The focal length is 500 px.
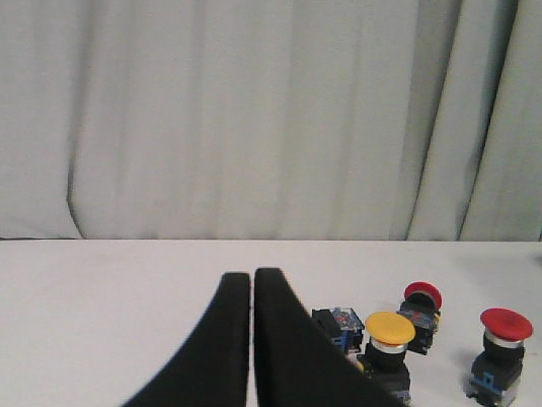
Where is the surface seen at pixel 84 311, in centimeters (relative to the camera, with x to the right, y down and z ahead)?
(-19.2, 11.0, 51.8)

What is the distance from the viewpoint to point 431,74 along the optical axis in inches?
24.88

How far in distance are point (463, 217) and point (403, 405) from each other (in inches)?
27.96

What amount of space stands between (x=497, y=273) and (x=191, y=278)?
15.22 inches

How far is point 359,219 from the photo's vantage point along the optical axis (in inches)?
27.67

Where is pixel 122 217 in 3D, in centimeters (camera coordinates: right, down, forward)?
(-19.9, 1.9, 66.2)

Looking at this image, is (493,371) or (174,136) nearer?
(493,371)

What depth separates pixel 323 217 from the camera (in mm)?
696

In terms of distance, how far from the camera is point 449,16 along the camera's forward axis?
1.981ft

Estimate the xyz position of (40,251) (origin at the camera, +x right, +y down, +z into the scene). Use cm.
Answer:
(-29.2, 6.0, 63.0)

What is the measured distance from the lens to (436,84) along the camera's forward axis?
25.11 inches

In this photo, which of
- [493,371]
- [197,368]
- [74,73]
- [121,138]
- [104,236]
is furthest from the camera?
[104,236]

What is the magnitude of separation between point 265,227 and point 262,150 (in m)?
0.114

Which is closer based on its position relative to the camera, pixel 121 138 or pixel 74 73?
pixel 74 73

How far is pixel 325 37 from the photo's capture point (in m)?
0.591

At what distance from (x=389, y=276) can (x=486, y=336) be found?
0.211 metres

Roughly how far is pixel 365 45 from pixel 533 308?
0.358 metres

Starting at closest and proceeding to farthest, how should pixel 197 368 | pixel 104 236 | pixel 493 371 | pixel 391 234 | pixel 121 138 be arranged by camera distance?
pixel 197 368 → pixel 493 371 → pixel 121 138 → pixel 104 236 → pixel 391 234

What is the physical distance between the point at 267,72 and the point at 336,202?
0.668 ft

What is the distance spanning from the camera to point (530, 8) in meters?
0.594

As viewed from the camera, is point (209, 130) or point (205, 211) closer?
point (209, 130)

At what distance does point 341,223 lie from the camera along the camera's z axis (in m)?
0.703

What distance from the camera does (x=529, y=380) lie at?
18.22 inches
